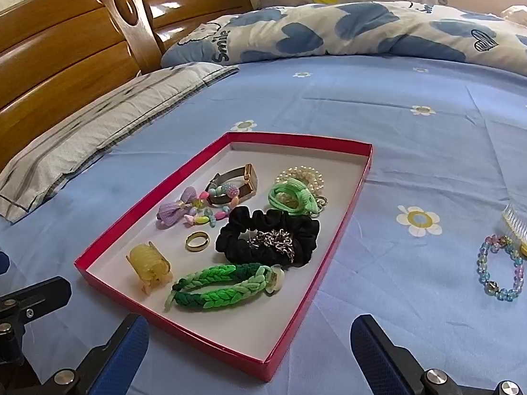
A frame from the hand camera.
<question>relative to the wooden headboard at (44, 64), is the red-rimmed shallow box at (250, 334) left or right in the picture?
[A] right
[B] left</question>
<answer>[A]</answer>
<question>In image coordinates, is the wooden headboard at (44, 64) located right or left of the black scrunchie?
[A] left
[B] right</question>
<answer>[A]</answer>
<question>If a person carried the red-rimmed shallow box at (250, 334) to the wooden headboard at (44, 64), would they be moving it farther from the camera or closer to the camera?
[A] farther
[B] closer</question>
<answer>[A]</answer>
